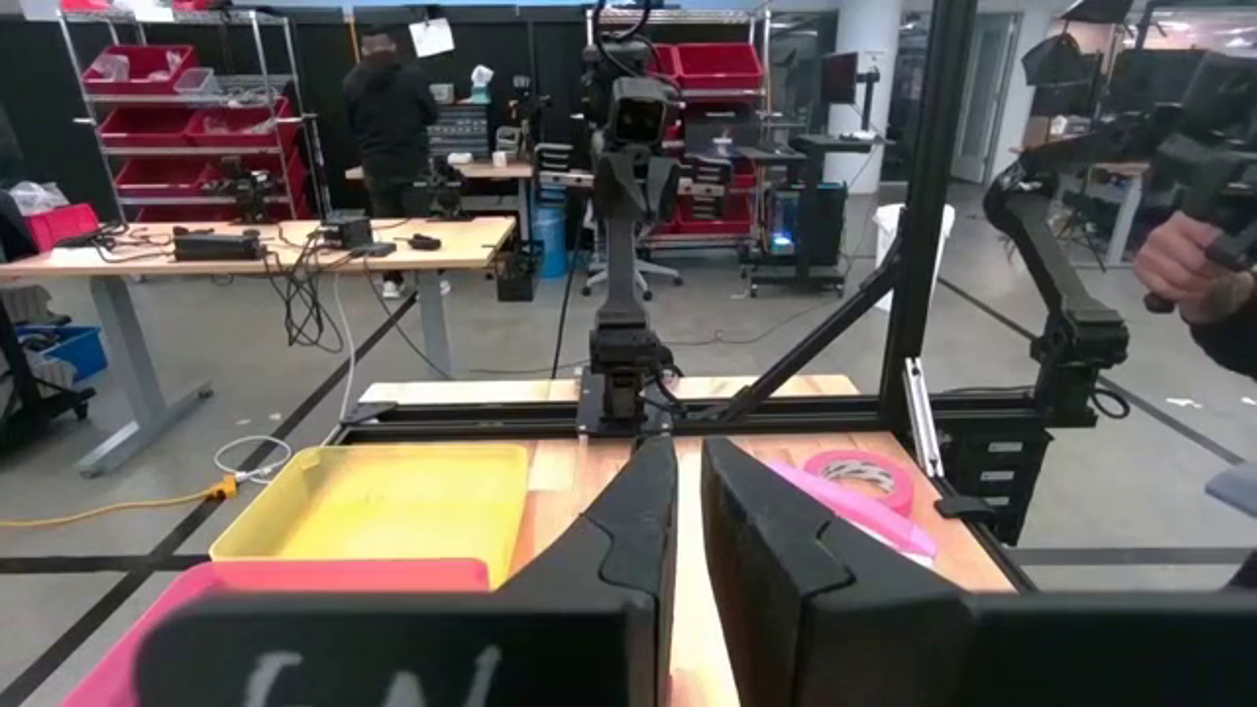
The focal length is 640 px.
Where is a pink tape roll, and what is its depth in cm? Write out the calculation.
Position in the image: (835, 464)
Edge pixels: (820, 452), (911, 494)
Span in pixels = √((911 - 820)² + (494 - 452)²) = 100 px
True span ≈ 11.5 cm
Distance from the camera = focal length × true span / span in pixels = 640 × 11.5 / 100 = 73.6 cm
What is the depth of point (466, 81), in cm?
404.0
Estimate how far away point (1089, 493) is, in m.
2.102
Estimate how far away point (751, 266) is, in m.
4.112
